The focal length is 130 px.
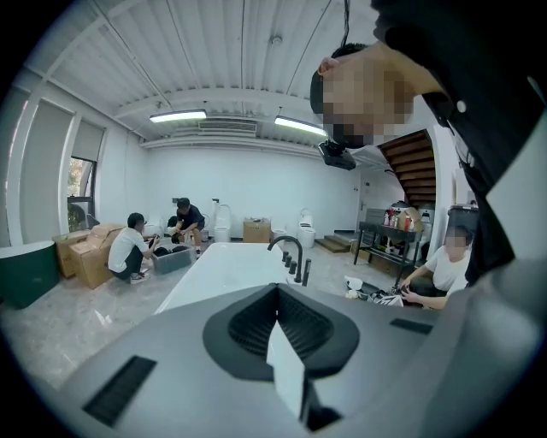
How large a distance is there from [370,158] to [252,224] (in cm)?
373.6

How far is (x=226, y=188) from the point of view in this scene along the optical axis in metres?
3.136

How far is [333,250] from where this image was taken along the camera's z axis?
114.19 inches

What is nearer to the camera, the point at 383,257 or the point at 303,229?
the point at 383,257

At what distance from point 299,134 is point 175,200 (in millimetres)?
3621

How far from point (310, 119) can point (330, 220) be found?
282.6 cm

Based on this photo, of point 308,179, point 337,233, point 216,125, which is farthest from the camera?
point 337,233

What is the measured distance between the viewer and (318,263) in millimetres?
2397

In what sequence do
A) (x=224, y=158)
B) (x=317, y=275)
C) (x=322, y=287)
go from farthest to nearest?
(x=224, y=158) > (x=317, y=275) > (x=322, y=287)

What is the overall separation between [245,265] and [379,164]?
460.1 cm

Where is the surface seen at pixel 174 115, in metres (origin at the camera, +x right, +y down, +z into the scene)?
(-1.722, -1.818, 1.546)

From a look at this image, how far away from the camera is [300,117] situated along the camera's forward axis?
218.8cm

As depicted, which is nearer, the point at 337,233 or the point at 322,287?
the point at 322,287

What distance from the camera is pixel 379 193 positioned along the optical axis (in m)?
4.085

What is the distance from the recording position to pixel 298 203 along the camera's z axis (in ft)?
11.664

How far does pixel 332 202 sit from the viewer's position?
375.9cm

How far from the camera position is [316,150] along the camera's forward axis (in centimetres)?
303.0

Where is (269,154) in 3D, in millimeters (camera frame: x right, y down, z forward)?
(-109, -1754, 3223)

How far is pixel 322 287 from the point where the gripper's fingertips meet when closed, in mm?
1889

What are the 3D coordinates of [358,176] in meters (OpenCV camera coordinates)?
(2.896, -1.491, 3.840)

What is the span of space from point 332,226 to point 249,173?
9.720ft

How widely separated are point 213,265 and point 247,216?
2402mm

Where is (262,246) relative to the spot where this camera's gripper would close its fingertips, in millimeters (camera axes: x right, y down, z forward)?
(-120, 220, 1194)

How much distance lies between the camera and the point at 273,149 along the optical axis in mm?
3170

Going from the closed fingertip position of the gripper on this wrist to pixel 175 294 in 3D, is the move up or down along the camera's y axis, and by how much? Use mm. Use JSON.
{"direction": "down", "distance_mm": 335}

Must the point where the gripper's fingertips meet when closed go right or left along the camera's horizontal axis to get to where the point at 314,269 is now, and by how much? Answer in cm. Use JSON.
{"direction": "right", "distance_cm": 72.4}

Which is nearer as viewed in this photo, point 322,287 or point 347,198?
point 322,287
